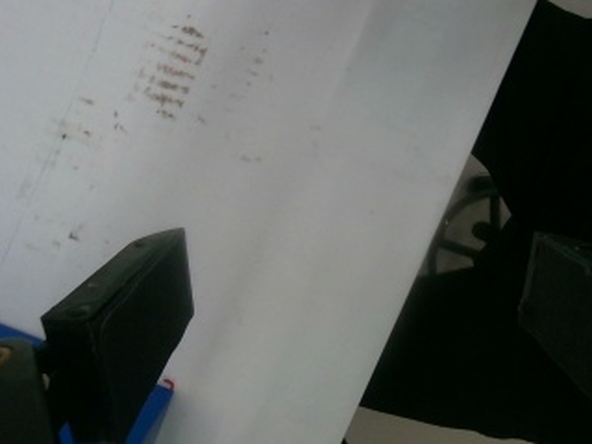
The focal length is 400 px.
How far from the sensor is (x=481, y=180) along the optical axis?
86.7cm

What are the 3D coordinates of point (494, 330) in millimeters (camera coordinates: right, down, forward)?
(208, 113, 409)

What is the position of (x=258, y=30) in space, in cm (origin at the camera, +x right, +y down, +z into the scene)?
(-2.9, -14.8, 31.2)

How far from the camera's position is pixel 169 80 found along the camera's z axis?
1.019ft

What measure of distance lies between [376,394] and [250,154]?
0.994 feet

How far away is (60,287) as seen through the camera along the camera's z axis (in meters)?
0.314

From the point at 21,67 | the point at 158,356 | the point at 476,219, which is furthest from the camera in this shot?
the point at 476,219

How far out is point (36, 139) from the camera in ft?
1.013

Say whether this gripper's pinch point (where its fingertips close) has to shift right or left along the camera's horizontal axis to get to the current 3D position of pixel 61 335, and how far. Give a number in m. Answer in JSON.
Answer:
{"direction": "left", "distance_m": 0.051}

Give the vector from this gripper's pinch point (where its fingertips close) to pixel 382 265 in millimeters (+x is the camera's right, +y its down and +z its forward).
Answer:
(55, 28, 209)

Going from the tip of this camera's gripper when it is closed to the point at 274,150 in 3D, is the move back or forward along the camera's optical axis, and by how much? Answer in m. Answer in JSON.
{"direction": "forward", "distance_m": 0.203}

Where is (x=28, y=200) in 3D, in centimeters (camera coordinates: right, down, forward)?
(-20.1, -1.6, 31.0)

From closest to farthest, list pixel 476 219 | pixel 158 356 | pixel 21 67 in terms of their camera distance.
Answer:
pixel 158 356 < pixel 21 67 < pixel 476 219

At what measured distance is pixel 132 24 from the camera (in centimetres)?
30.8

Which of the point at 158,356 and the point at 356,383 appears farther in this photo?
the point at 356,383

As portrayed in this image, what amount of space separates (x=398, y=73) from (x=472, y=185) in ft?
2.067

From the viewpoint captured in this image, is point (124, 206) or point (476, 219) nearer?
point (124, 206)

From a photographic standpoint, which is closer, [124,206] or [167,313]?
[167,313]

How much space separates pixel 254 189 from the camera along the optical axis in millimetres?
317

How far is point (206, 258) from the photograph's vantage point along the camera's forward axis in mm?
317

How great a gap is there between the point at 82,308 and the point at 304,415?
297 mm

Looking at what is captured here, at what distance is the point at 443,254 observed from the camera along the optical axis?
87.2 centimetres

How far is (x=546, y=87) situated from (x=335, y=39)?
0.858 feet

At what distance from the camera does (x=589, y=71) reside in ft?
1.343

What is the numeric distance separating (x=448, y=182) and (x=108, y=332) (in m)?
0.303

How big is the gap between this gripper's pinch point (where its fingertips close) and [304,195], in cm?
20.7

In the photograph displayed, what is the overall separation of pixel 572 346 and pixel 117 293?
88 mm
